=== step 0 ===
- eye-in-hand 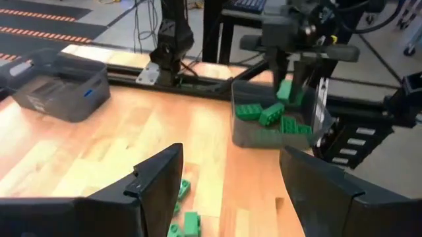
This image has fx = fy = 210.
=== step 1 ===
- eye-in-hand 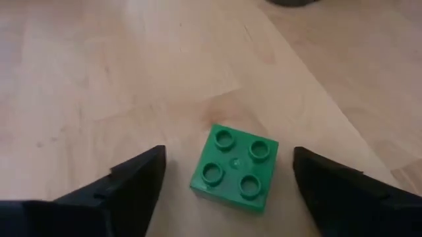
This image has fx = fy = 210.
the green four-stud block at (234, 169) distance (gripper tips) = 2 cm
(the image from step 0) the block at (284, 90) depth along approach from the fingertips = 28 cm
